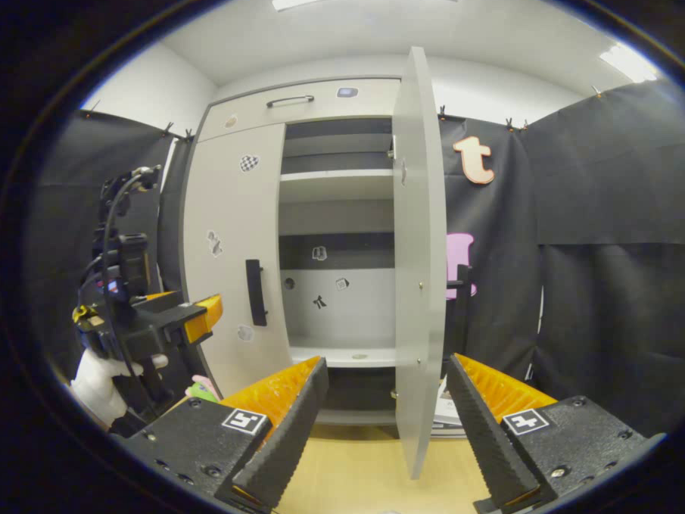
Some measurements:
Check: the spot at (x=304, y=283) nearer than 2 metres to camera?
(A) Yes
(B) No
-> A
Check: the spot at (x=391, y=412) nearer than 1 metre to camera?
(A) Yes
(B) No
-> A
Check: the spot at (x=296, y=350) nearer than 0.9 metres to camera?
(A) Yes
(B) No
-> A
